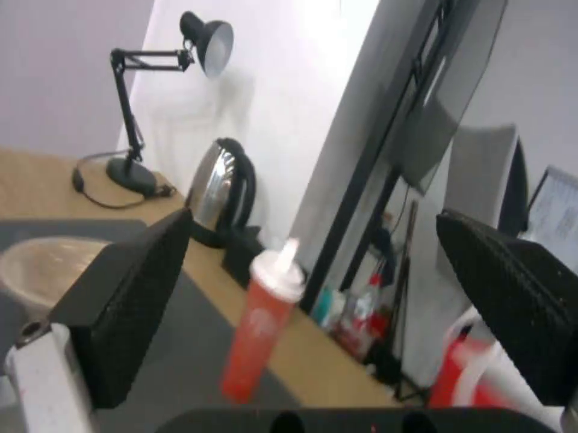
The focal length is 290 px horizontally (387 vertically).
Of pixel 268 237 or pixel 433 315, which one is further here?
pixel 433 315

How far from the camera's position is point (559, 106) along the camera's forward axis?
78.65 inches

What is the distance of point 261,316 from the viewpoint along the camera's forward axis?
0.445m

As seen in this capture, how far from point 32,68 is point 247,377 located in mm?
1104

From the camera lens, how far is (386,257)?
181.5 centimetres

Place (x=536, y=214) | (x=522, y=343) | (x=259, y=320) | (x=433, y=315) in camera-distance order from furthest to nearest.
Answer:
(x=433, y=315), (x=536, y=214), (x=259, y=320), (x=522, y=343)

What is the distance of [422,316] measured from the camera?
261.7cm

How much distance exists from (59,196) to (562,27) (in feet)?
9.582

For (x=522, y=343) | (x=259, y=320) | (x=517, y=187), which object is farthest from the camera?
(x=517, y=187)

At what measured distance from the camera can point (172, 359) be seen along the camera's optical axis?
1.602 ft

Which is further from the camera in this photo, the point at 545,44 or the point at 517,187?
the point at 545,44

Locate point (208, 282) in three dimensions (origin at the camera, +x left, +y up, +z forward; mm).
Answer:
(202, -125, 720)

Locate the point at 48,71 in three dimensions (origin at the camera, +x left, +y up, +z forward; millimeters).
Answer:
(841, 375, 1008)

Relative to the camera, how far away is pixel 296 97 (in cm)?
86.3

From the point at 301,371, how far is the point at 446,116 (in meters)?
0.762

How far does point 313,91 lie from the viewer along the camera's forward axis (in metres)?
0.838

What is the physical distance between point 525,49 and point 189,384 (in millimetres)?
2726

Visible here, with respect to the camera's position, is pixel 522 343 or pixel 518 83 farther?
pixel 518 83

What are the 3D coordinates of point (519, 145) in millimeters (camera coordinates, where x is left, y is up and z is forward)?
(-1029, 234, 1300)

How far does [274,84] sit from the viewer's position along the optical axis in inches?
35.36

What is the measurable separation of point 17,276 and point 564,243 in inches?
104.40

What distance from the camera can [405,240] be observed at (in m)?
2.559

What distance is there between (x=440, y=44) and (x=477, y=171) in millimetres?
976
